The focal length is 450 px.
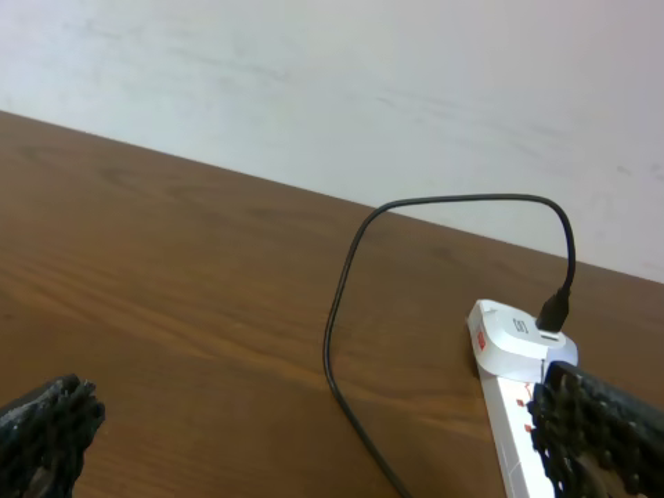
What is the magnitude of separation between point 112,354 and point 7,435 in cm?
25.9

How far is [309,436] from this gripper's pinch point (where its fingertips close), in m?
0.209

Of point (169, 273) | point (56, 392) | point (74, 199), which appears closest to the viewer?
point (56, 392)

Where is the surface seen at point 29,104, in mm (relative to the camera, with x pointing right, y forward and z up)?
(-431, 607, 206)

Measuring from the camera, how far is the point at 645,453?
66mm

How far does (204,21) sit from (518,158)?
40.8cm

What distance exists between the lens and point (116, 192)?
1.618ft

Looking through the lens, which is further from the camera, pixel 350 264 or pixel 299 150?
pixel 299 150

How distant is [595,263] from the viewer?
59.0cm

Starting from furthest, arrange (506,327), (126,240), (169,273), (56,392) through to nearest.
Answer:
(126,240) → (169,273) → (506,327) → (56,392)

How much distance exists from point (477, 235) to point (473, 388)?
282 mm

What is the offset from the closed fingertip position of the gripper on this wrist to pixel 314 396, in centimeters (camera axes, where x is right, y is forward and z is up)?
(-0.6, 21.9, -6.9)

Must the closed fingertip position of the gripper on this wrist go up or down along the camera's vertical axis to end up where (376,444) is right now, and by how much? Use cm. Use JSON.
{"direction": "down", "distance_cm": 9.3}

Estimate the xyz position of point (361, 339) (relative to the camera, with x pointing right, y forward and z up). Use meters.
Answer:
(0.024, 0.374, -0.075)

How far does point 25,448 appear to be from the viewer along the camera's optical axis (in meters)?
0.071

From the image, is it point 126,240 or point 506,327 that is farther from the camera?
point 126,240

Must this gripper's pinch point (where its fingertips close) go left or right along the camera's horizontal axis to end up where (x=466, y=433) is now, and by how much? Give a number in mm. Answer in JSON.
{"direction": "right", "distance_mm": 100}

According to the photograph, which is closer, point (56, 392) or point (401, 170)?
point (56, 392)

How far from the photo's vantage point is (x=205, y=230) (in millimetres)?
465

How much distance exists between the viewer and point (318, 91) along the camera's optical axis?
54.1cm

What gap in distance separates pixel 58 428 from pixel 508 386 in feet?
1.057

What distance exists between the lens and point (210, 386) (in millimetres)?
300

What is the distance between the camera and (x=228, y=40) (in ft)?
1.738

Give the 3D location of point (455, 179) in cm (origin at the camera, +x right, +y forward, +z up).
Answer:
(15.2, 56.5, 8.7)

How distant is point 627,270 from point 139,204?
1.972 ft

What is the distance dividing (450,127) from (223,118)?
284 millimetres

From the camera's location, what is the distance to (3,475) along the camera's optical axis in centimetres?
6.6
